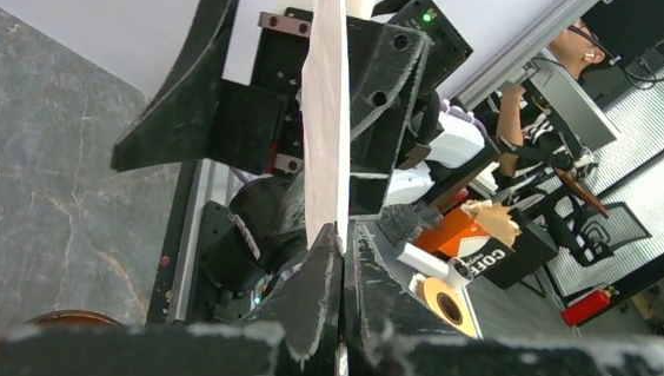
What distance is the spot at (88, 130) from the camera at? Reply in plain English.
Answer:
From the lens, the spot at (88, 130) is about 57.9cm away.
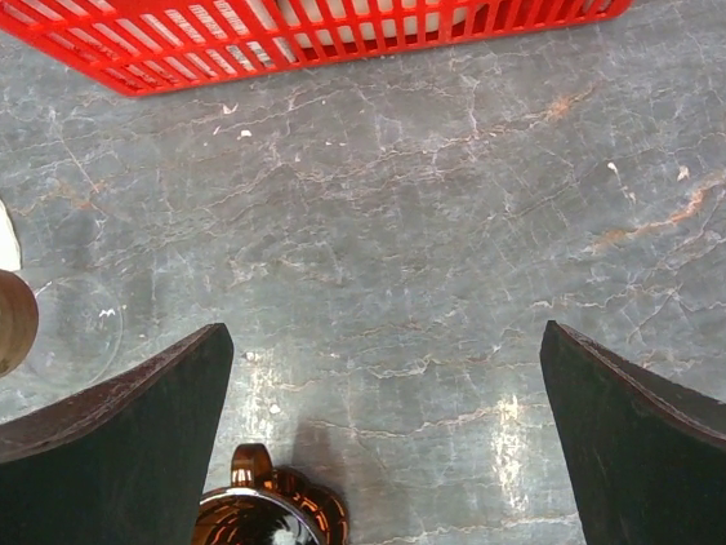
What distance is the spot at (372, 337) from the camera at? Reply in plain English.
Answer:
From the lens, the spot at (372, 337) is about 38.5cm away.
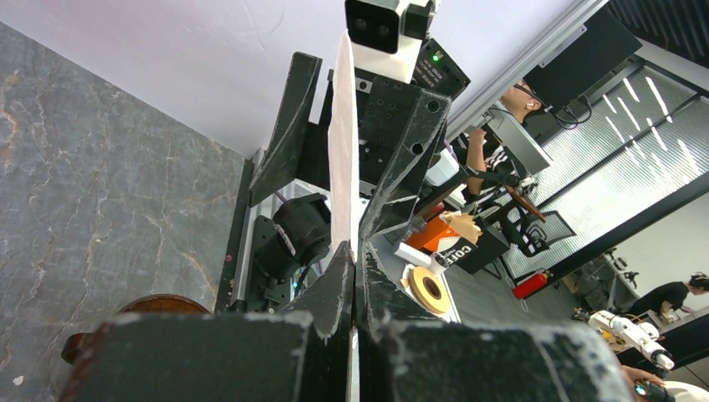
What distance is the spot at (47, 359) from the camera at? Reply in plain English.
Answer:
From the lens, the spot at (47, 359) is about 31.8cm away.
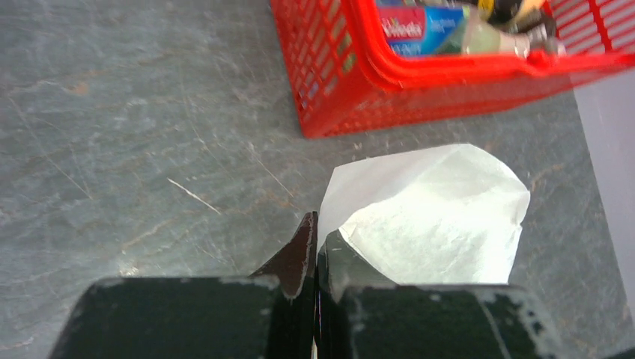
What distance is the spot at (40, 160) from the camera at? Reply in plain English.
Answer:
From the lens, the spot at (40, 160) is about 32.1cm away.
